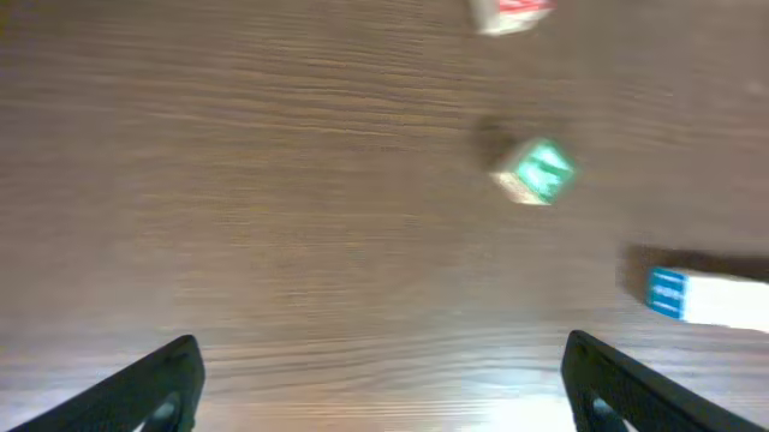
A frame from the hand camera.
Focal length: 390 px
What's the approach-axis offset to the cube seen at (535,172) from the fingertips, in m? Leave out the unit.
0.152
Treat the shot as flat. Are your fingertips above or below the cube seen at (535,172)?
below
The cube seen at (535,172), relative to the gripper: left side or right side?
right
